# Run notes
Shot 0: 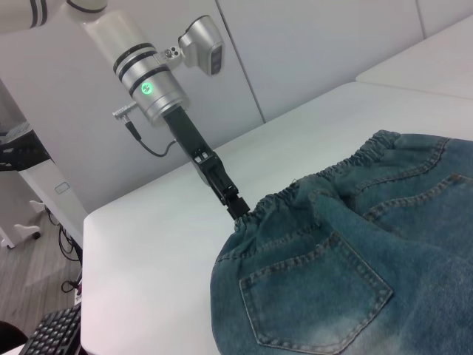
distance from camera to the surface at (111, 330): 492mm
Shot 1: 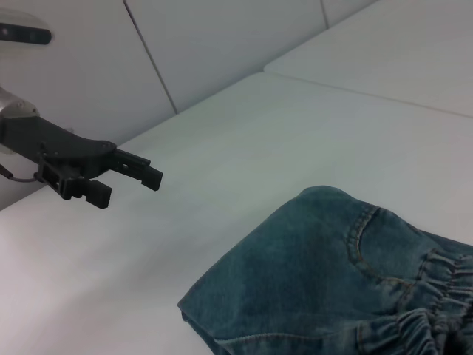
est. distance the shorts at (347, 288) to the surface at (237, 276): 115mm
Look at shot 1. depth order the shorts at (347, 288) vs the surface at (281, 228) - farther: The surface at (281, 228)
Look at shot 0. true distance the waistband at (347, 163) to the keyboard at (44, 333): 439mm
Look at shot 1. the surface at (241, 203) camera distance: 551mm
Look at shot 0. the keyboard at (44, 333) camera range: 557mm
